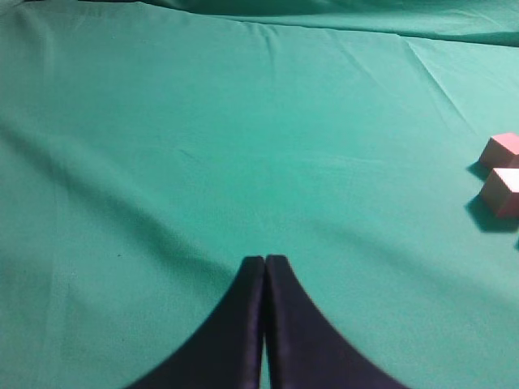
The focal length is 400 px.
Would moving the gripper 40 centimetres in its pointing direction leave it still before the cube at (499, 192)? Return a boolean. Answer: false
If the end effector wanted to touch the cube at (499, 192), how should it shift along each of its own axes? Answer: right 0.176 metres, then down 0.043 metres, then forward 0.177 metres
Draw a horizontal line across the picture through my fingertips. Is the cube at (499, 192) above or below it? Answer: above
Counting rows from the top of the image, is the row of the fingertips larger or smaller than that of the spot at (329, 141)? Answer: larger
